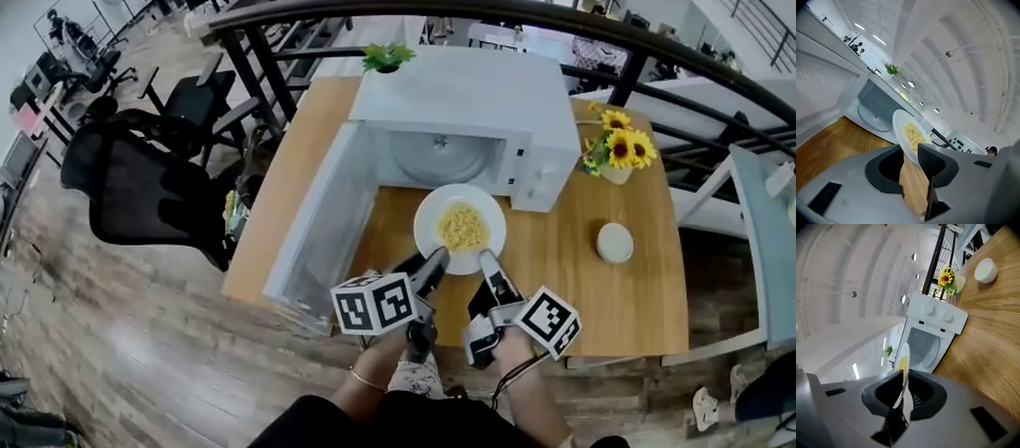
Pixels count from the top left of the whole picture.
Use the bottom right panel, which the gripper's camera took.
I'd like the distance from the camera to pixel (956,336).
roughly 11 in

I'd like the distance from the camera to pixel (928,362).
roughly 16 in

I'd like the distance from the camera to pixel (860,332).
roughly 71 in

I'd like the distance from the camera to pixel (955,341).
roughly 11 in

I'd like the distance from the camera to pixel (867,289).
roughly 97 in

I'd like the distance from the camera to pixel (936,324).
roughly 10 in

